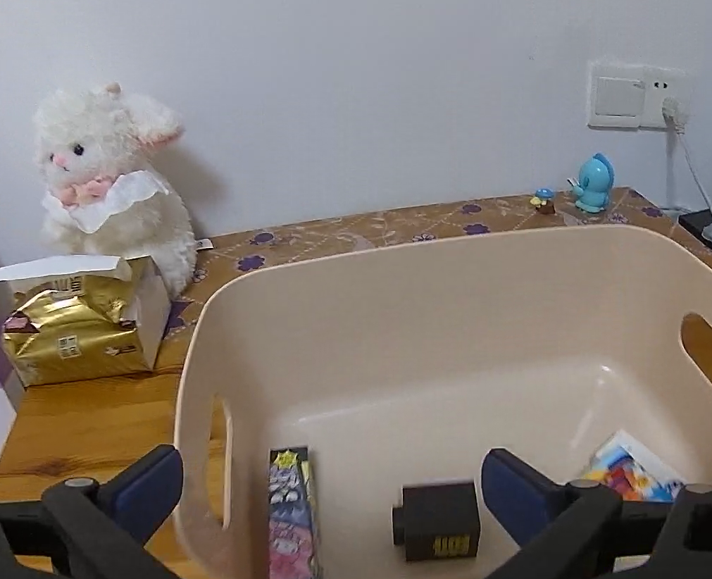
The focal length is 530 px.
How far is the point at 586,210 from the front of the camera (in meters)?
0.609

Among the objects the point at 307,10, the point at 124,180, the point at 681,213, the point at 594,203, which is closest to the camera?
the point at 124,180

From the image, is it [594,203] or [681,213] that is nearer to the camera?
[594,203]

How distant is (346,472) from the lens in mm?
318

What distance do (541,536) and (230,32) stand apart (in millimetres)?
554

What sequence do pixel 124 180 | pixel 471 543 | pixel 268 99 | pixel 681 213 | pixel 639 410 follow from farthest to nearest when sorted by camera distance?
pixel 681 213
pixel 268 99
pixel 124 180
pixel 639 410
pixel 471 543

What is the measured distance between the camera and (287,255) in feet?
1.859

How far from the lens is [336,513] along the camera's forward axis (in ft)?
0.959

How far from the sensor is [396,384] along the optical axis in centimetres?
36.0

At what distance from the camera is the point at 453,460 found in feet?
1.045

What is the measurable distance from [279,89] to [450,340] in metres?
0.353

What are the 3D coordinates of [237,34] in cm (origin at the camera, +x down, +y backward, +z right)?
(-27.3, -50.5, -12.2)

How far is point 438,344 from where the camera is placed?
1.142 feet

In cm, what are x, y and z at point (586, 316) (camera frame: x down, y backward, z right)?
(1.7, -35.2, 16.5)

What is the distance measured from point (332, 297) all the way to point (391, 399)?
91 millimetres

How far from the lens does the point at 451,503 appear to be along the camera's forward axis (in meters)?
0.250

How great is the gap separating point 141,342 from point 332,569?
24.6 cm

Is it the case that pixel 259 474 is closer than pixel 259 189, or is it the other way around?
pixel 259 474

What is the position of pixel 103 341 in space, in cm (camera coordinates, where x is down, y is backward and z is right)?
(4.0, -39.6, -20.7)

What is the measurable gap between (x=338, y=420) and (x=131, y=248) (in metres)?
0.262

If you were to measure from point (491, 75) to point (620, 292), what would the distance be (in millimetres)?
347

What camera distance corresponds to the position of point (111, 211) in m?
0.438

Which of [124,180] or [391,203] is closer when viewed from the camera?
[124,180]
